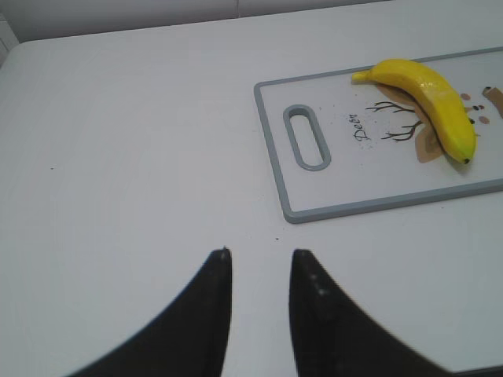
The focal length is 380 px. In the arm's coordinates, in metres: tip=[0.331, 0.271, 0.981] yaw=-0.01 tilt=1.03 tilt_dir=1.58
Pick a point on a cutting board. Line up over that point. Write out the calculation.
Cutting board: at (354, 148)
Going straight down, the gripper lands: below the picture
Gap right in the picture ≈ 0.103 m
Gap up in the picture ≈ 0.254 m
Picture right, in the arm's axes = (cos(yaw), sin(yaw)) = (cos(-0.01), sin(-0.01)) = (1.000, -0.010)
Picture up, in the arm's axes = (-sin(yaw), cos(yaw)) = (0.010, 1.000)
Move = gap right × picture right + gap up × picture up = 0.103 × (1.000, -0.010) + 0.254 × (0.010, 1.000) = (0.106, 0.253) m
Goal = tip + move = (0.331, 0.271) + (0.106, 0.253) = (0.437, 0.524) m
Distance to move = √(0.106² + 0.253²) = 0.274 m
Lined up to begin with (within 0.02 m)? 0.274 ≥ 0.02, so no
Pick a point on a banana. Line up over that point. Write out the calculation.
Banana: at (435, 96)
Going straight down, the gripper lands: below the picture
Gap right in the picture ≈ 0.199 m
Gap up in the picture ≈ 0.304 m
Picture right, in the arm's axes = (cos(yaw), sin(yaw)) = (cos(-0.01), sin(-0.01)) = (1.000, -0.010)
Picture up, in the arm's axes = (-sin(yaw), cos(yaw)) = (0.010, 1.000)
Move = gap right × picture right + gap up × picture up = 0.199 × (1.000, -0.010) + 0.304 × (0.010, 1.000) = (0.202, 0.302) m
Goal = tip + move = (0.331, 0.271) + (0.202, 0.302) = (0.533, 0.573) m
Distance to move = √(0.202² + 0.302²) = 0.363 m
Lined up to begin with (within 0.02 m)? 0.363 ≥ 0.02, so no
